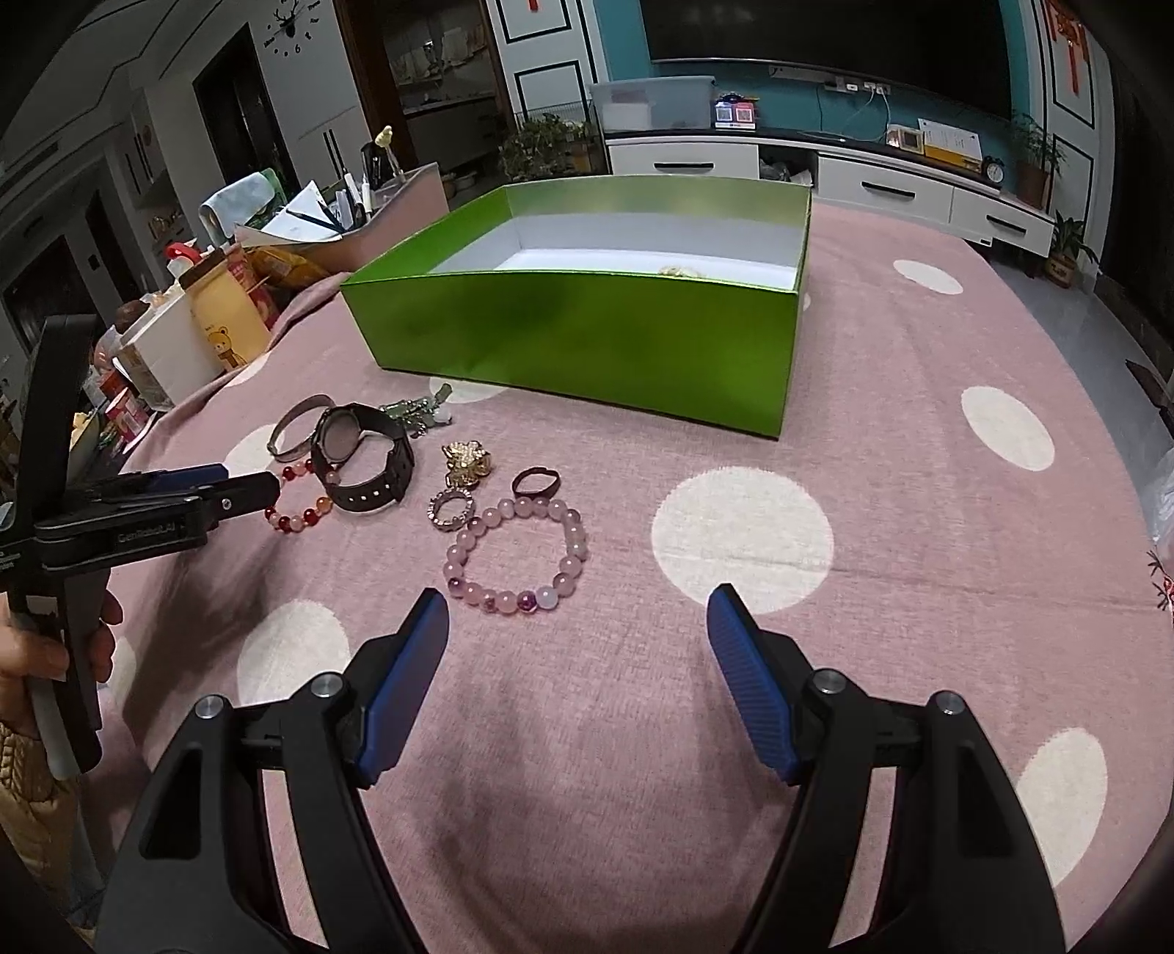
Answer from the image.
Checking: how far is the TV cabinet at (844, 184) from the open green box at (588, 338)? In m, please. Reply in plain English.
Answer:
Looks like 1.820 meters.
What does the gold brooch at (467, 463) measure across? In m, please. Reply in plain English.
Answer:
I'd estimate 0.021 meters.
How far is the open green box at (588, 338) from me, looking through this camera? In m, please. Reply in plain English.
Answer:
Estimated at 0.201 meters.
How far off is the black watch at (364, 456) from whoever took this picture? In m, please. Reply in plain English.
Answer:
I'd say 0.242 meters.
